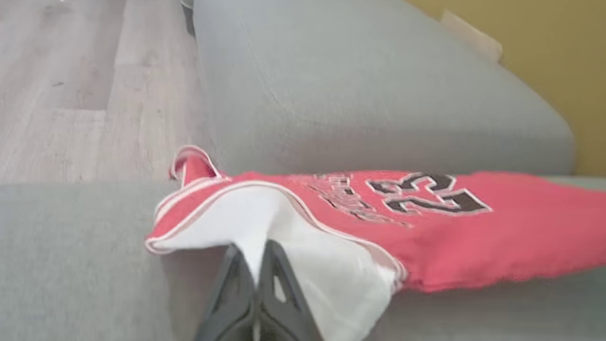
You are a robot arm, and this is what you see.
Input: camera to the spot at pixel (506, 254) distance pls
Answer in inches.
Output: 9.5 in
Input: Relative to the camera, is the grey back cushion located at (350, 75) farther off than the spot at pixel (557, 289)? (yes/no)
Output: yes
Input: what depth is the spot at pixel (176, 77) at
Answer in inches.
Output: 51.0 in
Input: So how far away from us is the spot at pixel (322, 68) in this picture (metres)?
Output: 0.617 m
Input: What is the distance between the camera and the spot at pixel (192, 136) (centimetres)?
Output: 104.2 cm
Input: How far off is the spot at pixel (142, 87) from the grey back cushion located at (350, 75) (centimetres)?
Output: 82.1 cm
